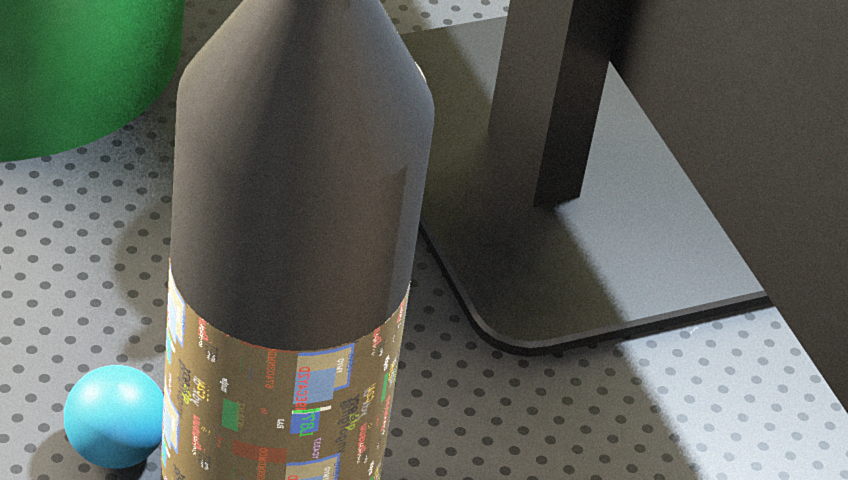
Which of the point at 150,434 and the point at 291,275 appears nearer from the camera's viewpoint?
the point at 291,275

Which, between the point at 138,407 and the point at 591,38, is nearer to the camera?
the point at 138,407

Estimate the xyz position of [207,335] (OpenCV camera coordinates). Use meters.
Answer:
(-0.077, 0.034, 0.799)

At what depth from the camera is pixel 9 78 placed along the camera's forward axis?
1.028 meters

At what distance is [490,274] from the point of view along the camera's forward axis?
1033 mm

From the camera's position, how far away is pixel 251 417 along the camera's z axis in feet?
2.679

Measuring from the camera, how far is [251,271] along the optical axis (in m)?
0.765

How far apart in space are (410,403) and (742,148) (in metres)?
0.186

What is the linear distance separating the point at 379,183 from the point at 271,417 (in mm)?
116

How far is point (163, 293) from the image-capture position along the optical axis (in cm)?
101.6

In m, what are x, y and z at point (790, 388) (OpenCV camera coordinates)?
(0.166, 0.067, 1.016)

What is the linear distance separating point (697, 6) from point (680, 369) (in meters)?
0.177

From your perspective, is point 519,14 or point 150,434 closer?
point 150,434

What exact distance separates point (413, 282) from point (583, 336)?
0.084 metres

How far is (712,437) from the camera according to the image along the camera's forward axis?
0.990m

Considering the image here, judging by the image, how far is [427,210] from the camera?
1.058 meters

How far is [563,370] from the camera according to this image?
1009mm
